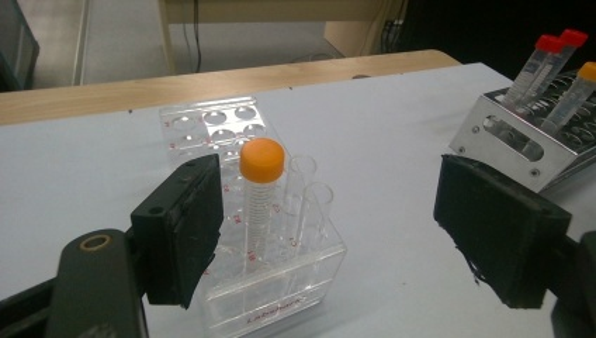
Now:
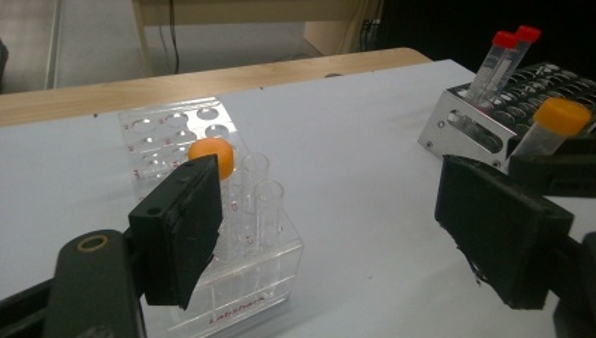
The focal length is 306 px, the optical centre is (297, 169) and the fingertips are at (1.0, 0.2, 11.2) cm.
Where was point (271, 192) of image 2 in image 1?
[318, 194]
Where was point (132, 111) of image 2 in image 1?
[172, 109]
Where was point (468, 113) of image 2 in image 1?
[506, 118]
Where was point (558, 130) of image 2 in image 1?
out of view
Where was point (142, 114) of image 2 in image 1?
[183, 112]
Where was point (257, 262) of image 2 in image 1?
[301, 265]
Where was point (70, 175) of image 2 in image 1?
[108, 169]
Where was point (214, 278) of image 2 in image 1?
[258, 279]
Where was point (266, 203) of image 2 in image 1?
[310, 205]
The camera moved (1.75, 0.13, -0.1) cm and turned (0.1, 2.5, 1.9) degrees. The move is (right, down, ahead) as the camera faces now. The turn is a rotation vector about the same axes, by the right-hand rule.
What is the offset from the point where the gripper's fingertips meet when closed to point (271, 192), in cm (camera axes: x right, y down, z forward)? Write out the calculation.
In image 1: (318, 194)
Lens distortion: small
Without the rotation = (318, 194) rotated by (-0.1, -2.5, -1.9) degrees = (305, 194)
Shift in x = 305 - 271 = 34 px
Pixels from centre = 305 - 297 = 8 px
Depth = (focal length * move right - pixels from centre * move ahead) / shift = (306 * 1.75 - 8 * (-0.1)) / 34 = (535.5 - (-0.8)) / 34 = 536.3 / 34 = 15.8 cm
Right of the camera = (x - centre x) * depth / focal length = (271 - 297) * 15.8 / 306 = -1.3 cm
Down from the camera = (y - centre y) * depth / focal length = (192 - 169) * 15.8 / 306 = 1.2 cm
Offset = (right, down, depth) - fingertips = (-1.3, 1.2, 15.8) - (1.0, 0.2, 11.2) = (-2.3, 1.0, 4.6) cm
Between the fingers? no
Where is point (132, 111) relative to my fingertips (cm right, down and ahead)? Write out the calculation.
In image 1: (172, 109)
Lens distortion: small
Without the rotation = (172, 109) rotated by (-0.1, -2.5, -1.9) degrees = (154, 113)
Shift in x = 154 - 132 = 22 px
Pixels from centre = 154 - 297 = -143 px
Depth = (focal length * move right - pixels from centre * move ahead) / shift = (306 * 1.75 - (-143) * (-0.1)) / 22 = (535.5 - 14.3) / 22 = 521.2 / 22 = 23.7 cm
Right of the camera = (x - centre x) * depth / focal length = (132 - 297) * 23.7 / 306 = -12.8 cm
Down from the camera = (y - centre y) * depth / focal length = (111 - 169) * 23.7 / 306 = -4.5 cm
Offset = (right, down, depth) - fingertips = (-12.8, -4.5, 23.7) - (1.0, 0.2, 11.2) = (-13.8, -4.7, 12.5) cm
Between the fingers? no
